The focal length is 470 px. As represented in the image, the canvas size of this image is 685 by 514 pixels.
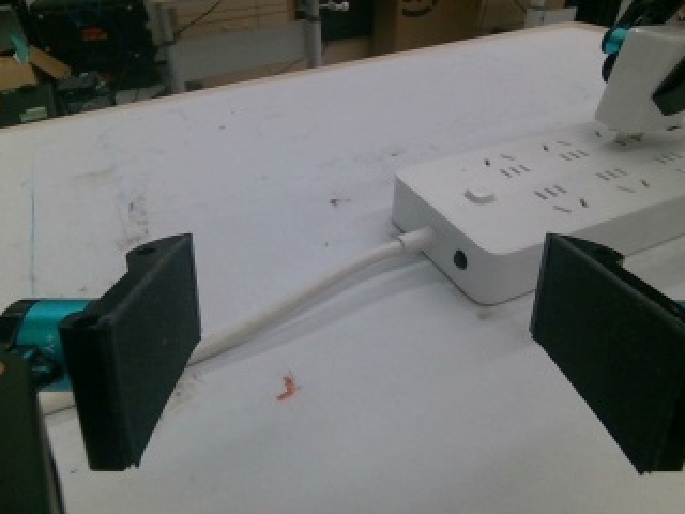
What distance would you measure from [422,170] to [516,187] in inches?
1.93

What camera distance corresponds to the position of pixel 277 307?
20.1 centimetres

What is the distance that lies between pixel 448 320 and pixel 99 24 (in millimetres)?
2694

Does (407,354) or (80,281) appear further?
(80,281)

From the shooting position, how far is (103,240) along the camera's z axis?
26.1cm

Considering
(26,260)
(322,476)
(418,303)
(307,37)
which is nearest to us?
(322,476)

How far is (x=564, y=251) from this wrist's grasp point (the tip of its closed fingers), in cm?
4.5

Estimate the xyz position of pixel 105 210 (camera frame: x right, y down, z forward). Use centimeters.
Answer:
(-14.9, -2.9, 28.6)

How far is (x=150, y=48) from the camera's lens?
7.784ft

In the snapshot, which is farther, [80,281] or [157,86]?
[157,86]

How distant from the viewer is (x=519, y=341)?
0.649ft

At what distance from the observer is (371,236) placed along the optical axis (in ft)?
0.848

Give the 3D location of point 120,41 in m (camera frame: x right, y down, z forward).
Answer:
(-1.134, -1.101, 2.321)

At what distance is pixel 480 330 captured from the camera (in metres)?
0.202

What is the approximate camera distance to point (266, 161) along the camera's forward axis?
1.092ft

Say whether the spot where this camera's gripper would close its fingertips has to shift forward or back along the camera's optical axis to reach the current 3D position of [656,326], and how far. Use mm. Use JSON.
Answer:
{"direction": "back", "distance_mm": 41}

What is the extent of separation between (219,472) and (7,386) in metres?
0.111

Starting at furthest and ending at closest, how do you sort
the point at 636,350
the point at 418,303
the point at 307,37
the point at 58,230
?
1. the point at 307,37
2. the point at 58,230
3. the point at 418,303
4. the point at 636,350

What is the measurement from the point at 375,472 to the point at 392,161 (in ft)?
0.734

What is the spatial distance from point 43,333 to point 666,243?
0.921 feet

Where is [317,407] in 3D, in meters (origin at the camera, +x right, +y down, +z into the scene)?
(-0.009, 0.056, 0.174)

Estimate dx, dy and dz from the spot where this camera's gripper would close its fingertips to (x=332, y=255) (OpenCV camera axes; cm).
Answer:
(-1.1, -0.8, 13.2)

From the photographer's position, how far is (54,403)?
0.568 ft

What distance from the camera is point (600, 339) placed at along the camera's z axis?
3.42 inches

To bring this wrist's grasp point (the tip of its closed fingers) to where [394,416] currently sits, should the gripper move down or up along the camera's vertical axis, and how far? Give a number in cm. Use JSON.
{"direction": "down", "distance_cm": 5.1}

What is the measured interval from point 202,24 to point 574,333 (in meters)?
2.340
